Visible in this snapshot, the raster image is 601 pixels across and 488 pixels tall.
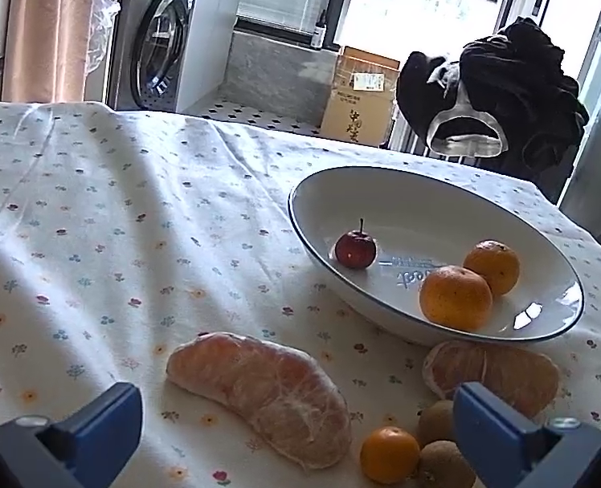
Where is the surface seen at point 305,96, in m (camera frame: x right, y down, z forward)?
(0.026, -0.738, 2.937)

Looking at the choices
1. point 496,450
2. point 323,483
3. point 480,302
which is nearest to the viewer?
point 496,450

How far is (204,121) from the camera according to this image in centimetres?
56.9

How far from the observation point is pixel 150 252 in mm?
360

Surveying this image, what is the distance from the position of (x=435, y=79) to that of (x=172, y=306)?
1131mm

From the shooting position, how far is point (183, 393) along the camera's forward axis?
271mm

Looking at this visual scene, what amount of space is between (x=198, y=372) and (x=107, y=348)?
0.164 feet

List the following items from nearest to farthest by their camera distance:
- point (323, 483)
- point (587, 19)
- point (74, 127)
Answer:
point (323, 483), point (74, 127), point (587, 19)

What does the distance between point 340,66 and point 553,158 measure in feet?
4.93

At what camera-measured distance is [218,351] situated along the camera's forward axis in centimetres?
27.8

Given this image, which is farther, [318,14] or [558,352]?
[318,14]

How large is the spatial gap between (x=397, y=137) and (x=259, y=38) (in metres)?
1.63

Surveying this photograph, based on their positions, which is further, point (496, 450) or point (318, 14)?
point (318, 14)

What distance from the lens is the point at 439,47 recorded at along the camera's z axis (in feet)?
9.23

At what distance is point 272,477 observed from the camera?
0.792 ft

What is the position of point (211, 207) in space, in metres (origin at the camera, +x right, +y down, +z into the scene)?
(-0.064, -0.027, 0.430)

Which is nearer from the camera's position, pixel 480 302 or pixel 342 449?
pixel 342 449

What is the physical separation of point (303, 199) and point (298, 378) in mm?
156

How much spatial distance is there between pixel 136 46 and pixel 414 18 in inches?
62.73

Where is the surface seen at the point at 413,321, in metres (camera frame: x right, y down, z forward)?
(0.058, 0.040, 0.302)

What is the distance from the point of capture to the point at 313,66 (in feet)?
9.39

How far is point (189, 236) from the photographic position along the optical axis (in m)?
0.38

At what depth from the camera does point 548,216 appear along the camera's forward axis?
592 millimetres
